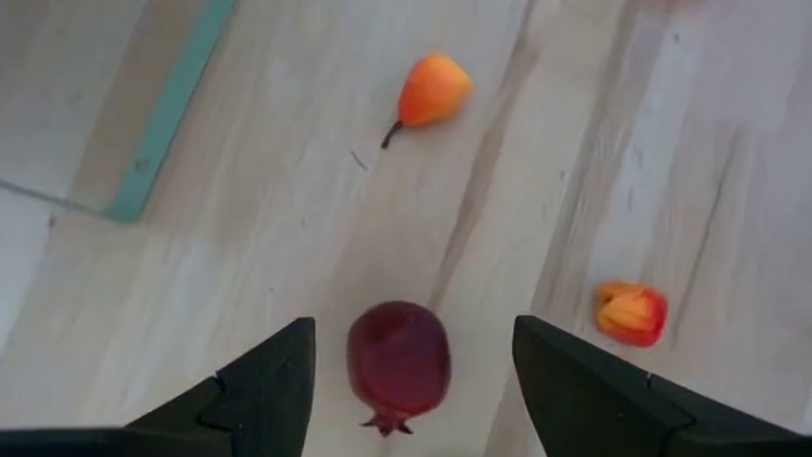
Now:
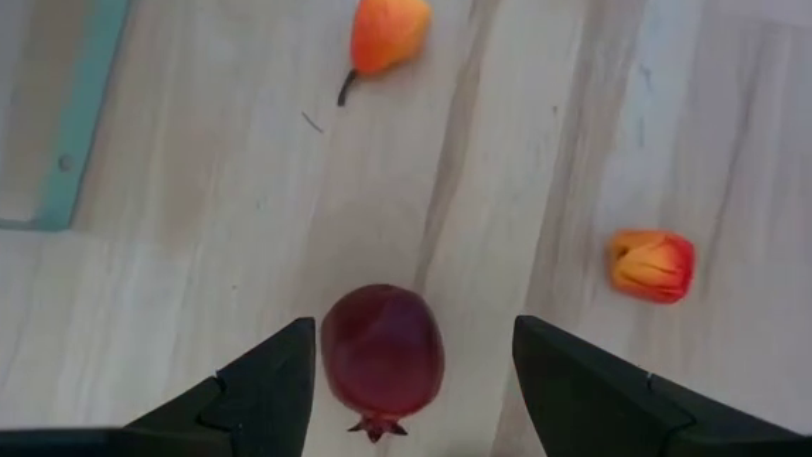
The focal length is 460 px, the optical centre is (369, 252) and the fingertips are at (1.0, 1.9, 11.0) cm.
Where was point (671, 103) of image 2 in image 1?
[657, 180]
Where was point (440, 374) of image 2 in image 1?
[448, 381]
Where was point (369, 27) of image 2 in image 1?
[417, 88]
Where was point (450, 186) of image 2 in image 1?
[468, 227]
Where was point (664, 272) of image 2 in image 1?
[641, 319]
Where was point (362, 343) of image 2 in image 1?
[385, 348]
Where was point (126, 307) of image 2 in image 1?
[174, 299]
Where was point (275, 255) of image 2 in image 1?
[312, 266]
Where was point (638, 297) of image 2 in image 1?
[618, 339]
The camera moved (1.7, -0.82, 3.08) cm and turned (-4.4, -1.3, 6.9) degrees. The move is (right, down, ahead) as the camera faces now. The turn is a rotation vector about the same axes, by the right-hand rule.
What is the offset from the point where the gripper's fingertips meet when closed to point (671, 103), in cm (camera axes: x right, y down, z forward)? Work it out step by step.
Same point in image 1: (657, 180)
Lens distortion: small
Corrected for the turn = (657, 180) rotated by (4.4, 1.3, -6.9) degrees = (664, 106)
Shift in x = 664 − 671 = -7 px, too small to triangulate
Depth ≈ 18.8 cm
Right of the camera ≈ 12.5 cm
Down from the camera ≈ -6.2 cm
From the fingertips = (right, down, depth) − fingertips = (12.5, -6.2, 18.8) − (1.0, 1.9, 11.0) = (11.5, -8.1, 7.8) cm
Between the fingers? no
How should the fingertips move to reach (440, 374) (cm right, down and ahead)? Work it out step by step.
Same point in image 1: (448, 381)
Lens distortion: small
Corrected for the turn = (448, 381) rotated by (4.4, 1.3, -6.9) degrees = (470, 333)
Shift in y = 333 − 374 = -41 px
Pixels from centre = 333 − 252 = 81 px
Depth = (focal length × move down − pixels from centre × move ahead) ÷ shift = (460 × (-0.82) − 81 × 3.08) ÷ (-41) = (-377.2 − 249.48) ÷ (-41) = -626.68 ÷ (-41) = 15.3 cm
Right of the camera = (x − centre x) × depth ÷ focal length = (440 − 369) × 15.3 ÷ 460 = 2.4 cm
Down from the camera = (y − centre y) × depth ÷ focal length = (374 − 252) × 15.3 ÷ 460 = 4.1 cm
From the fingertips = (right, down, depth) − fingertips = (2.4, 4.1, 15.3) − (1.0, 1.9, 11.0) = (1.4, 2.2, 4.3) cm
Between the fingers? no
